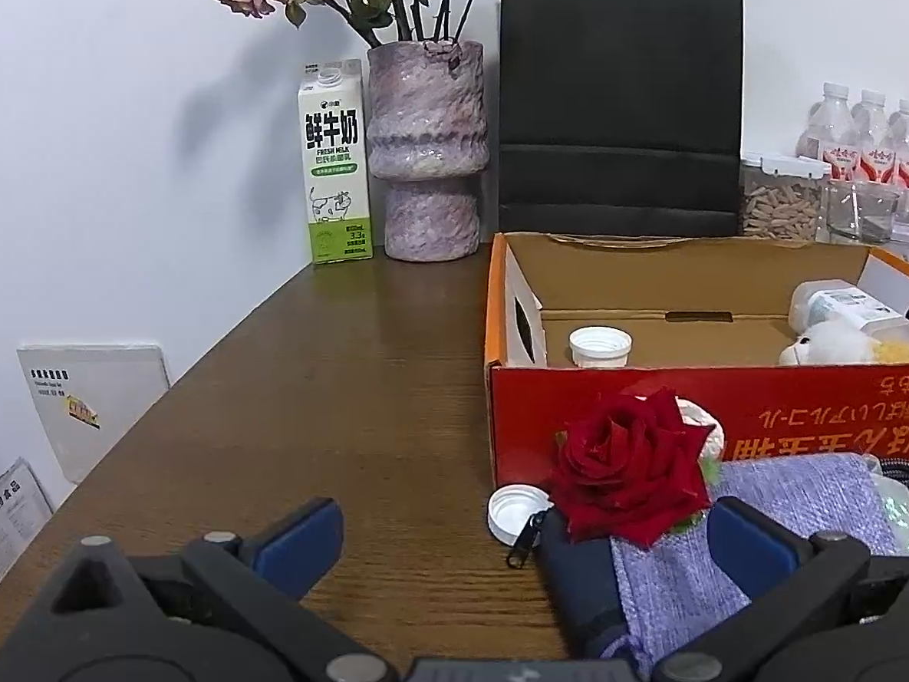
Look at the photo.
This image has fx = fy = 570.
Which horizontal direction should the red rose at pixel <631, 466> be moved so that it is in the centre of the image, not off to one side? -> Left
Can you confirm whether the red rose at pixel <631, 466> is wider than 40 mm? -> Yes
